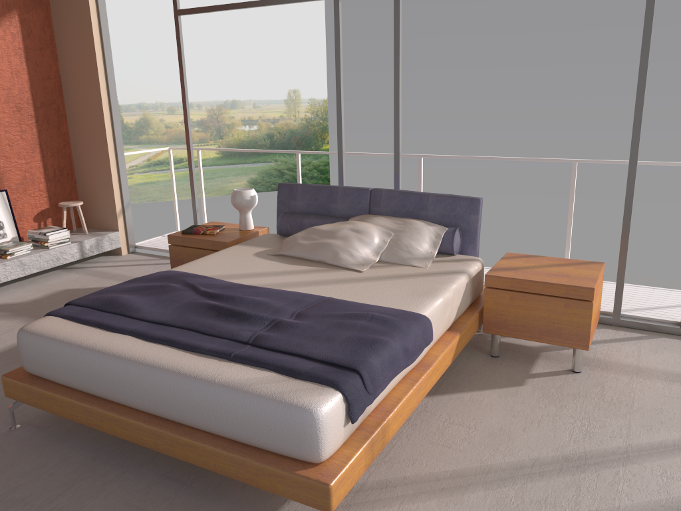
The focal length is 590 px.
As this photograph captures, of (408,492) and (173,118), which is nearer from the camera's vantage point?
(408,492)

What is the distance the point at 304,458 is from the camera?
223 centimetres

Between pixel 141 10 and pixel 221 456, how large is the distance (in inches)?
864

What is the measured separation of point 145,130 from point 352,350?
2142cm

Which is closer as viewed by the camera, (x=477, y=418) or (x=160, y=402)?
(x=160, y=402)

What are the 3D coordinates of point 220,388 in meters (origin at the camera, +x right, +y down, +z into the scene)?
(-0.48, 0.53, 2.36)

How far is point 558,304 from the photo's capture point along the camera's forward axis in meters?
3.45

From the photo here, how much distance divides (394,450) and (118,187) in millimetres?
4631

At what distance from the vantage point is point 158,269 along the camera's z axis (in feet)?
19.3

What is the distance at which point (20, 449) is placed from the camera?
2.94 metres

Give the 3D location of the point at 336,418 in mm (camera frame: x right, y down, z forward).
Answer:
(-14, 621, 2252)

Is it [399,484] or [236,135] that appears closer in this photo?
[399,484]

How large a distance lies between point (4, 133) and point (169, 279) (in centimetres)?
336

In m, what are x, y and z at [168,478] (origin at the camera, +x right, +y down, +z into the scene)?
(-0.78, 1.01, 2.69)

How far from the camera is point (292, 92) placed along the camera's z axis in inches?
934

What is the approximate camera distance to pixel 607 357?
374 centimetres

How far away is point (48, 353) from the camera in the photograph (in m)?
2.86

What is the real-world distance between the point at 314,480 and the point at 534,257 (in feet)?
7.86

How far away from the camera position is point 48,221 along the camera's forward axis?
6246 millimetres

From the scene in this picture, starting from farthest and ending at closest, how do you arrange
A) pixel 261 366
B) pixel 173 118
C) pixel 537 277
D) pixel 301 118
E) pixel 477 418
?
1. pixel 301 118
2. pixel 173 118
3. pixel 537 277
4. pixel 477 418
5. pixel 261 366

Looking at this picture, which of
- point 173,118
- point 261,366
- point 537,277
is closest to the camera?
point 261,366

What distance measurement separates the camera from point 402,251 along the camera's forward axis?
3.89 metres

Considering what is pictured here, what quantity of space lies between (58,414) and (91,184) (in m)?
4.05
